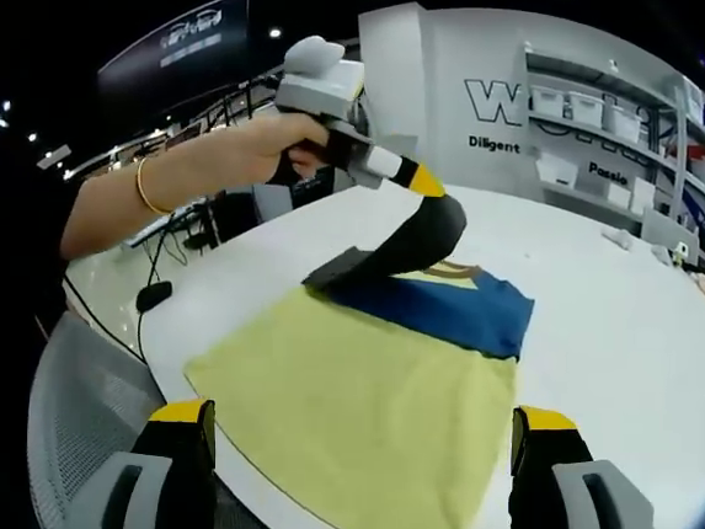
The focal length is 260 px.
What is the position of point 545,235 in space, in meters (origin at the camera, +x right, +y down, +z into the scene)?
(0.521, -0.092, 0.562)

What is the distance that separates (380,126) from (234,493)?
9.154ft

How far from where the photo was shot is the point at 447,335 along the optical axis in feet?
0.987

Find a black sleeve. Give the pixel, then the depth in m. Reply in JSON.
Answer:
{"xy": [412, 245], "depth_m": 0.266}

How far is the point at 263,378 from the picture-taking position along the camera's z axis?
0.269 m

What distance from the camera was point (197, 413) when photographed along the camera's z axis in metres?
0.078

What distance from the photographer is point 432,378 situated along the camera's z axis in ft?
0.823

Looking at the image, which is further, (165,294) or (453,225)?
(165,294)

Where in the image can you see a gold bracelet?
(139,186)

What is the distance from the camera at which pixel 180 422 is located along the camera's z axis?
70 mm

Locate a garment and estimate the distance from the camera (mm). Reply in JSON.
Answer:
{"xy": [369, 399], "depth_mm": 237}

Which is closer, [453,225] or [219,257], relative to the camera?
[453,225]

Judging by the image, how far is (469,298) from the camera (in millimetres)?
359

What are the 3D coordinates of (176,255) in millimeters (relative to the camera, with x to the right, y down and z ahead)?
(-2140, -161, 2643)

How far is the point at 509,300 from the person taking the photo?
1.114ft

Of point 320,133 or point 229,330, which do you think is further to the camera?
point 229,330

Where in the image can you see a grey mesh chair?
[86, 411]

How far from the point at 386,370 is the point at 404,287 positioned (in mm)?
160

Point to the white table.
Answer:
(615, 300)

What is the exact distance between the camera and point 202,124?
561mm

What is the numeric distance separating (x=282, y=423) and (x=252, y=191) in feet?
8.411

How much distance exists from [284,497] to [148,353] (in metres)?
0.320
